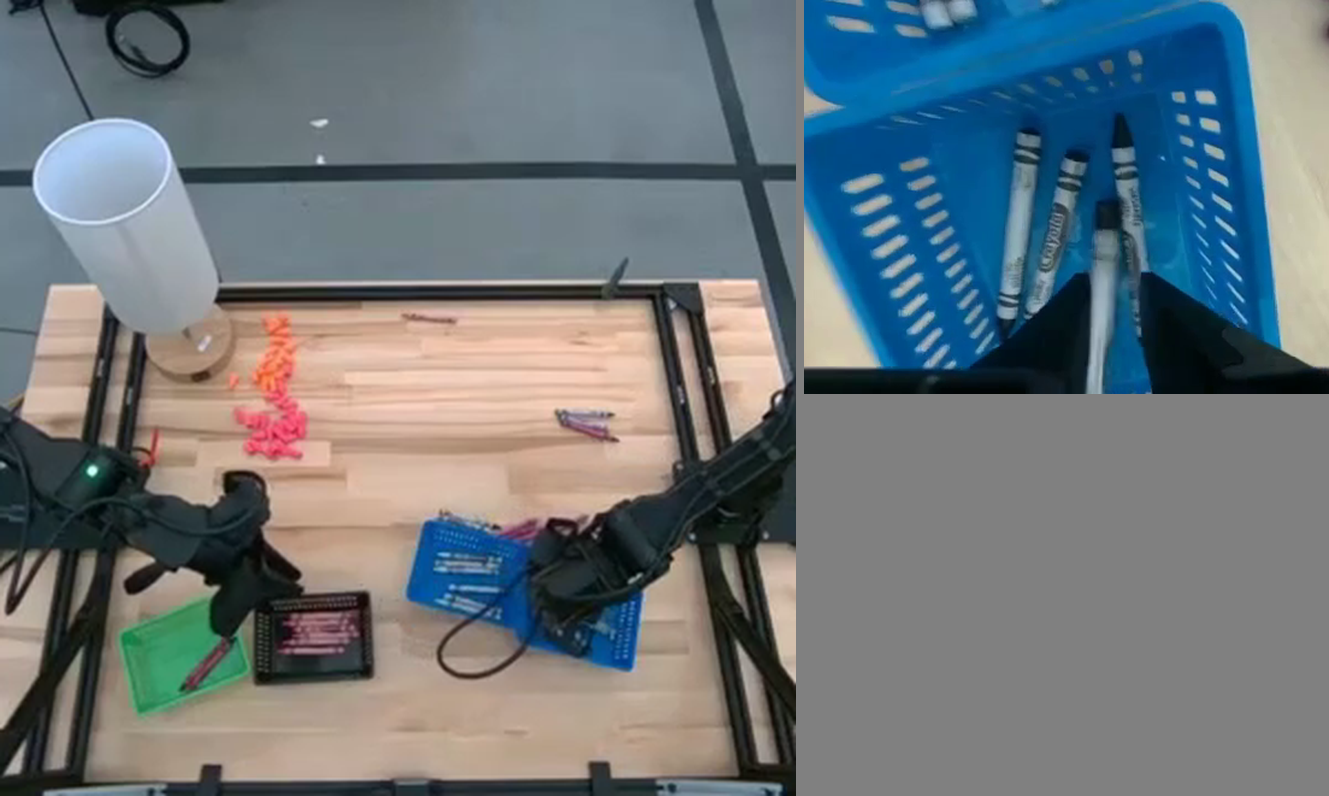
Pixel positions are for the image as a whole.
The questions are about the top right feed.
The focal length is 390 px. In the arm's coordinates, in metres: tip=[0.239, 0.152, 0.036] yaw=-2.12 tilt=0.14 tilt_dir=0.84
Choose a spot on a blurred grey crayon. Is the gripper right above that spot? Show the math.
Blurred grey crayon: at (1104, 316)
Going straight down, the gripper lands at: (1122, 236)
Gap right in the image ≈ -0.006 m
Gap up in the image ≈ -0.029 m
Image right, in the arm's axes = (cos(yaw), sin(yaw)) = (cos(-2.12), sin(-2.12)) = (-0.522, -0.853)
Image up, in the arm's axes = (-sin(yaw), cos(yaw)) = (0.853, -0.522)
Move = gap right × image right + gap up × image up = -0.006 × (-0.522, -0.853) + (-0.029) × (0.853, -0.522) = (-0.022, 0.020) m
Target = tip + move = (0.239, 0.152) + (-0.022, 0.020) = (0.217, 0.172) m
Distance to move = √((-0.022)² + 0.020²) = 0.030 m
Lined up (within 0.02 m)? 0.030 ≥ 0.02, so no
